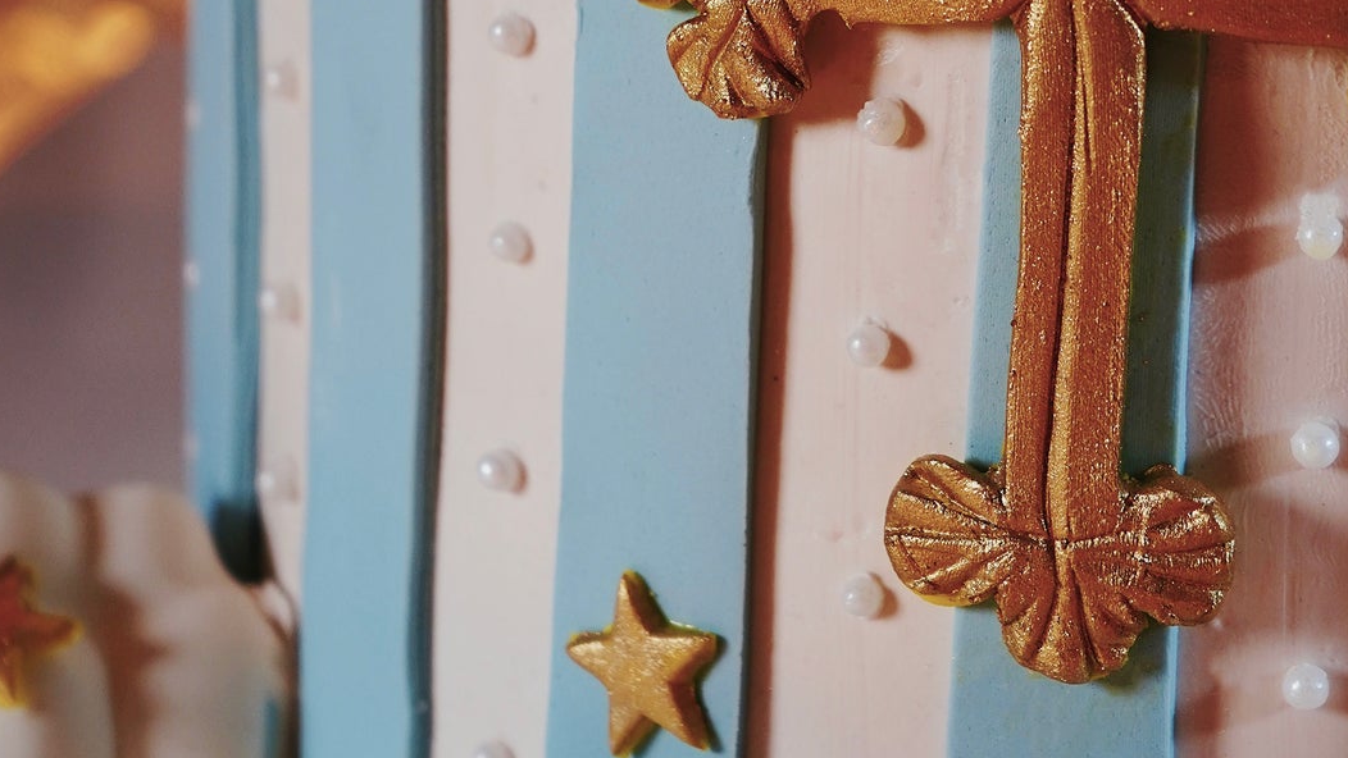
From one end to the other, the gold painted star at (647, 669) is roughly 1.6 centimetres.
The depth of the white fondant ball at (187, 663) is 47.7 centimetres.
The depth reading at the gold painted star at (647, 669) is 44.4 centimetres.
